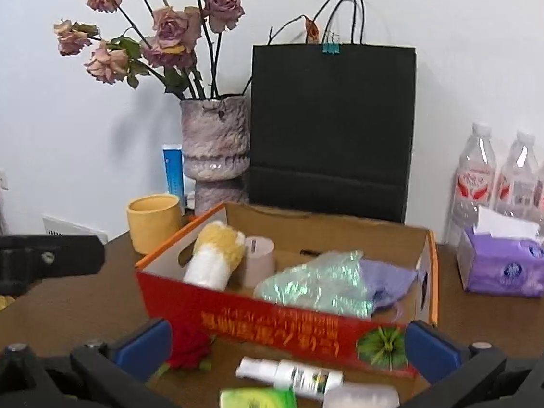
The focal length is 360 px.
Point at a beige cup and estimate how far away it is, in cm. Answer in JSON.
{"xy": [259, 261], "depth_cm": 45.9}
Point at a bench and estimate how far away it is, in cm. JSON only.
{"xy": [528, 333], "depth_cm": 37.4}
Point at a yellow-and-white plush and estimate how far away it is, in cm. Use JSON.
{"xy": [214, 254], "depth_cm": 40.9}
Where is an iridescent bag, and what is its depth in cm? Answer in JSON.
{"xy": [318, 282], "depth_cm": 40.2}
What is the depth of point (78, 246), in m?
0.136
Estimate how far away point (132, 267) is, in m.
0.528
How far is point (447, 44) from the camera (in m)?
0.483
